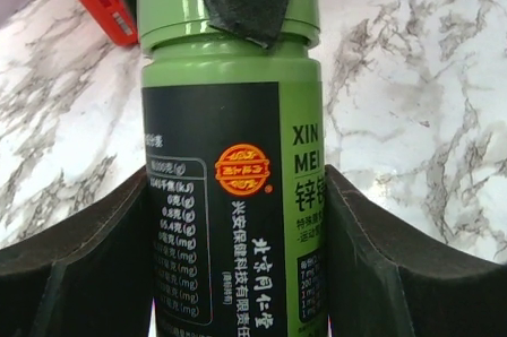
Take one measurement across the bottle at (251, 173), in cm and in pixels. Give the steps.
True span ≈ 4.4 cm
Endpoints: (149, 178), (323, 170)
Span in the image = √((323 - 149)² + (178 - 170)²) = 174 px
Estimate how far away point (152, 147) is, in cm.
11.1
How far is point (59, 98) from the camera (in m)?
0.516
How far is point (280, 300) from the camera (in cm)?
10.5
